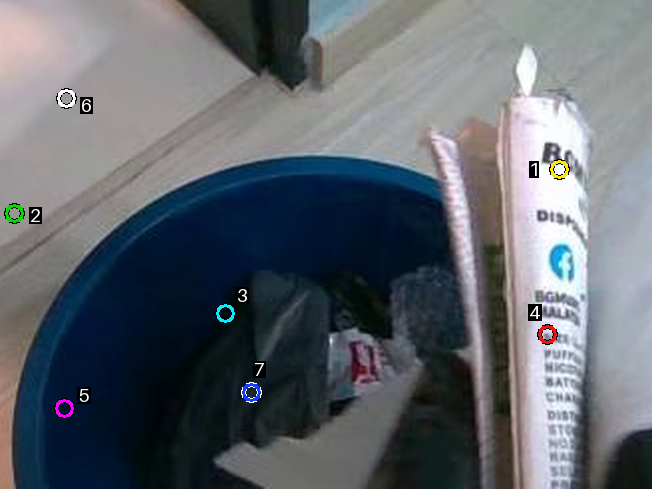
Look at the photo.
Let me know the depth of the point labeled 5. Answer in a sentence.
The point labeled 5 has a depth from the camera of 0.413 meters.
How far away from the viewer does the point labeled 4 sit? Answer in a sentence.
The camera sees the point labeled 4 at a depth of 0.090 meters.
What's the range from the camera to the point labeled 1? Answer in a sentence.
The depth of the point labeled 1 is 0.103 meters.
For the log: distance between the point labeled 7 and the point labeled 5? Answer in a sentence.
The point labeled 5 lies at a distance from the point labeled 7 of about 0.112 meters.
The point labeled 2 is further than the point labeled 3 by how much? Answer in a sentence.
The point labeled 2 is farther from the camera than the point labeled 3 by 0.214 meters.
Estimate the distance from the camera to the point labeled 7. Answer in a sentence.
The depth of the point labeled 7 is 0.488 meters.
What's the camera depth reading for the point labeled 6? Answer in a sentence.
Relative to the camera, the point labeled 6 sits at a depth of 0.802 meters.
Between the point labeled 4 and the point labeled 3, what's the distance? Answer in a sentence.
The distance separating the point labeled 4 and the point labeled 3 is roughly 0.452 meters.
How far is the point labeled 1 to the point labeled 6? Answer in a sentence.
The Euclidean distance from the point labeled 1 to the point labeled 6 measures 0.757 meters.
